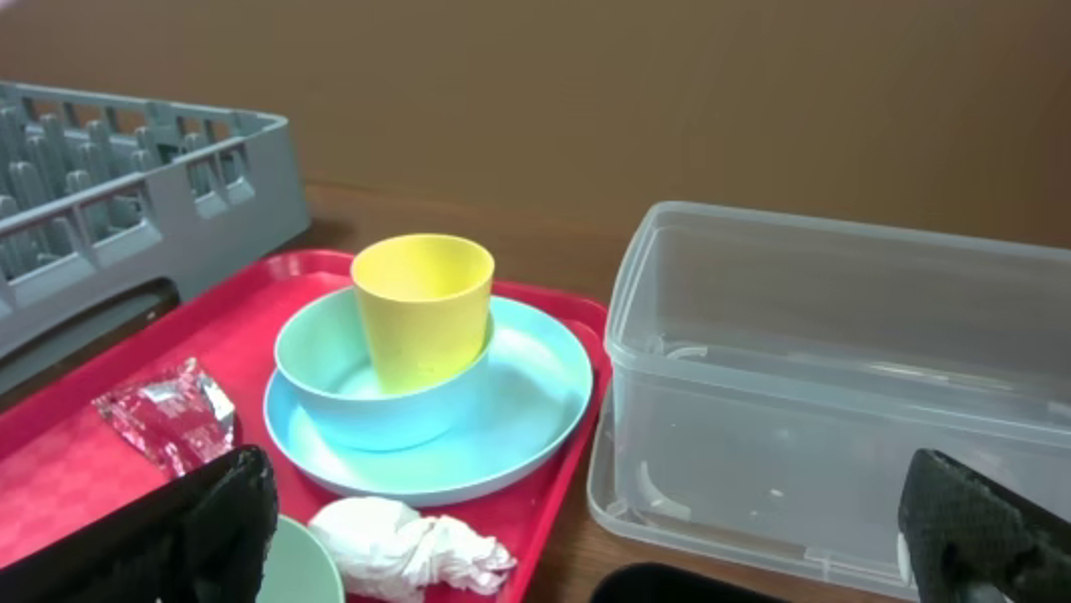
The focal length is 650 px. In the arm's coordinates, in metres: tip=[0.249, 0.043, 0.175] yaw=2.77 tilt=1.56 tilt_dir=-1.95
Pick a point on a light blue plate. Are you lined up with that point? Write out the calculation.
Light blue plate: at (437, 473)
Spot straight below the gripper: below the picture
Gap right in the picture ≈ -0.069 m
Gap up in the picture ≈ 0.180 m
Picture right, in the arm's axes = (cos(yaw), sin(yaw)) = (cos(2.77), sin(2.77)) = (-0.932, 0.363)
Picture up, in the arm's axes = (-sin(yaw), cos(yaw)) = (-0.363, -0.932)
Move = gap right × picture right + gap up × picture up = -0.069 × (-0.932, 0.363) + 0.180 × (-0.363, -0.932) = (-0.001, -0.193) m
Target = tip + move = (0.249, 0.043) + (-0.001, -0.193) = (0.248, -0.150) m
Distance to move = √((-0.001)² + (-0.193)²) = 0.193 m
Lined up (within 0.02 m)? 0.193 ≥ 0.02, so no
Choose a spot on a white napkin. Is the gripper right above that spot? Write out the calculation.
White napkin: at (400, 551)
Spot straight below the gripper: below the picture
Gap right in the picture ≈ -0.069 m
Gap up in the picture ≈ 0.114 m
Picture right, in the arm's axes = (cos(yaw), sin(yaw)) = (cos(2.77), sin(2.77)) = (-0.932, 0.363)
Picture up, in the arm's axes = (-sin(yaw), cos(yaw)) = (-0.363, -0.932)
Move = gap right × picture right + gap up × picture up = -0.069 × (-0.932, 0.363) + 0.114 × (-0.363, -0.932) = (0.023, -0.131) m
Target = tip + move = (0.249, 0.043) + (0.023, -0.131) = (0.272, -0.088) m
Distance to move = √(0.023² + (-0.131)²) = 0.133 m
Lined up (within 0.02 m)? 0.133 ≥ 0.02, so no
